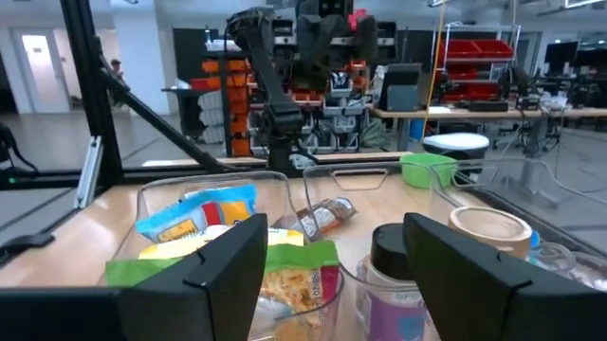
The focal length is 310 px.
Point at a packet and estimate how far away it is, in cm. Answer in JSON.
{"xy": [218, 206], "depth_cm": 30.2}
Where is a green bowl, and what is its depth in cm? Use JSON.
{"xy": [415, 164], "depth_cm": 61.1}
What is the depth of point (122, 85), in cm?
58.9
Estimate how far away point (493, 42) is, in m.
4.422
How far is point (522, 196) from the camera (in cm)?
251.6
